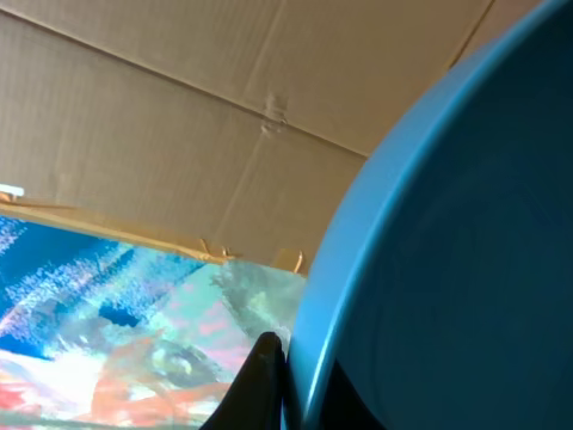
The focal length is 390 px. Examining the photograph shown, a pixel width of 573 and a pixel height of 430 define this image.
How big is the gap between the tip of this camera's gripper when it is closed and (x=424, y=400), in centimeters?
6.2

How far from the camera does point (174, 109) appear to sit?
1.513 ft

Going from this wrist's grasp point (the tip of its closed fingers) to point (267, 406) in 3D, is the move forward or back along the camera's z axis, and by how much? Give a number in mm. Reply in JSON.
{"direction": "back", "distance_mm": 33}

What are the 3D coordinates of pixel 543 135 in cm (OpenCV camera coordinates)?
(7.6, -2.3, 11.3)

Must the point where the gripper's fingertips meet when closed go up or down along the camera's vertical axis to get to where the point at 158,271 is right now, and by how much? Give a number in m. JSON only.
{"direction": "down", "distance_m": 0.050}

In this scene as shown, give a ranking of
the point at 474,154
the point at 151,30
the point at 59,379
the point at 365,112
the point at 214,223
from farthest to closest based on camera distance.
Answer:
the point at 59,379
the point at 214,223
the point at 365,112
the point at 151,30
the point at 474,154

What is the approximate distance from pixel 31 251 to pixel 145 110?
0.827ft

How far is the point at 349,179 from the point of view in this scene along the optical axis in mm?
562

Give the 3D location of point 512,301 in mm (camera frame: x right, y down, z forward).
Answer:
(76, 29, 128)

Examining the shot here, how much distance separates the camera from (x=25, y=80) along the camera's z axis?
414 mm

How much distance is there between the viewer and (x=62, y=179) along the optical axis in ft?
1.564

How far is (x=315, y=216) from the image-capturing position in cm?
58.4

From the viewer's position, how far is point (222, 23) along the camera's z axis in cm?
42.4

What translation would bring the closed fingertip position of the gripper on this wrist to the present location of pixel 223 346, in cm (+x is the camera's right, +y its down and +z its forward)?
(-11.1, 20.0, 59.3)

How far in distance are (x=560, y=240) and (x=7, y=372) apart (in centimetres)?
75.9

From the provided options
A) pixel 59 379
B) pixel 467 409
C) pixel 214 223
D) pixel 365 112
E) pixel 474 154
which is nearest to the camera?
pixel 474 154

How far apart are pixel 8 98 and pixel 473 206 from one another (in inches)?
19.04

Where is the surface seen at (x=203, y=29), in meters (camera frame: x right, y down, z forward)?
(-0.090, -0.203, 0.423)

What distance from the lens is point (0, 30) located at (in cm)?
38.8

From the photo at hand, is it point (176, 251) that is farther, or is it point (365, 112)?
point (176, 251)

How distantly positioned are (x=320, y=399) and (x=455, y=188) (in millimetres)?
77

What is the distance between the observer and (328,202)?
22.67 inches

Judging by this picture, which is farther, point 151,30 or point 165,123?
point 165,123

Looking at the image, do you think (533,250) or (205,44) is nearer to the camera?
(533,250)

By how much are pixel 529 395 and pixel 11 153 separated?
0.529 metres

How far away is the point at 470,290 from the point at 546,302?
3.1 centimetres

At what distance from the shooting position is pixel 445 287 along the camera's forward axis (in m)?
0.121
